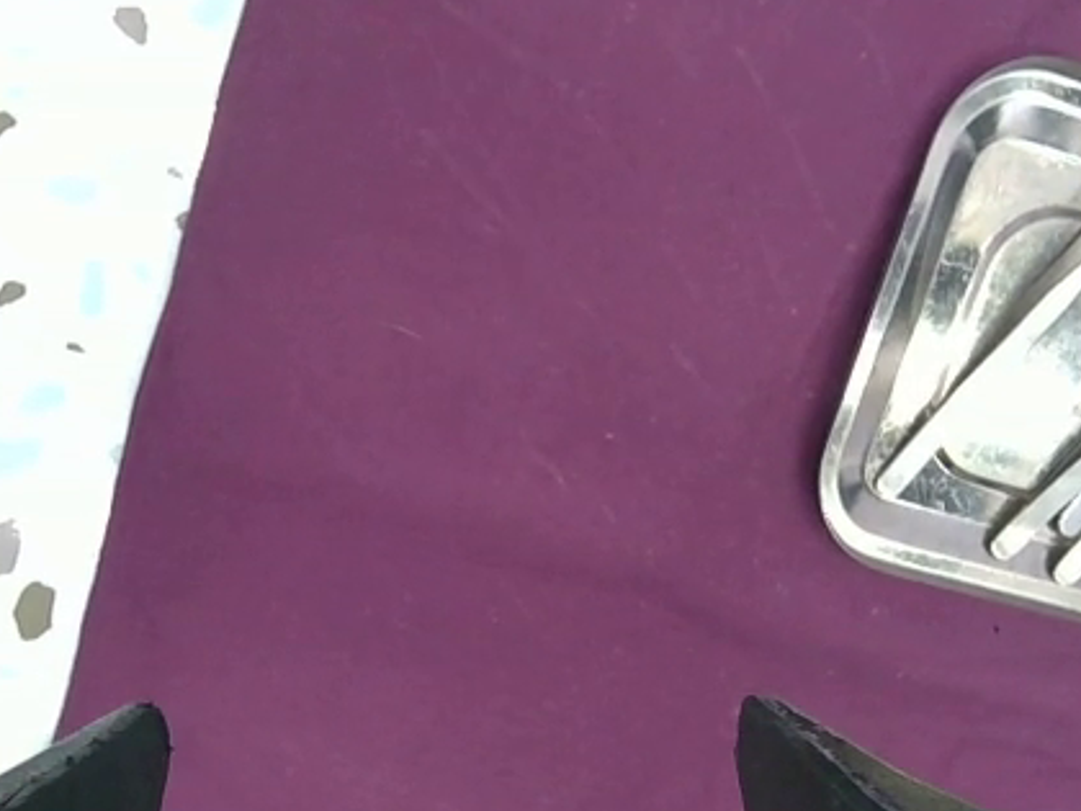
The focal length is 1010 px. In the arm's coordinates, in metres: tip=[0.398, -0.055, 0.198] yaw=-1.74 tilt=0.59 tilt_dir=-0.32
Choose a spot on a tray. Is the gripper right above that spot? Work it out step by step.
Tray: pixel (1033, 148)
Spot straight below the gripper: (417, 483)
Gap right in the image ≈ 0.197 m
Gap up in the image ≈ 0.107 m
Image right, in the arm's axes = (cos(yaw), sin(yaw)) = (cos(-1.74), sin(-1.74)) = (-0.168, -0.986)
Image up, in the arm's axes = (-sin(yaw), cos(yaw)) = (0.986, -0.168)
Move = gap right · image right + gap up · image up = 0.197 · (-0.168, -0.986) + 0.107 · (0.986, -0.168) = (0.072, -0.212) m
New position = tip + move = (0.398, -0.055) + (0.072, -0.212) = (0.470, -0.267) m
Length of the move = √(0.072² + (-0.212)²) = 0.224 m
Lined up (within 0.02 m)? 0.224 ≥ 0.02, so no
